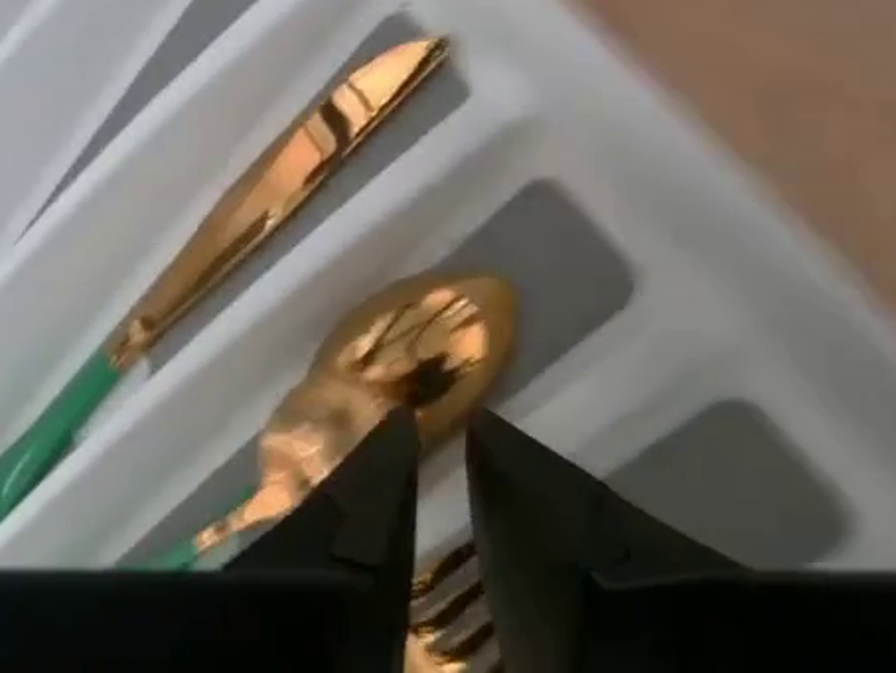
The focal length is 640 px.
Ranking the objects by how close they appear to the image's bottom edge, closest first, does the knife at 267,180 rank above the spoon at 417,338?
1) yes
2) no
2)
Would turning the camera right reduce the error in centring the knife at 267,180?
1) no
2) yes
1)
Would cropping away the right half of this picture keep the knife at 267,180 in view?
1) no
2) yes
2)
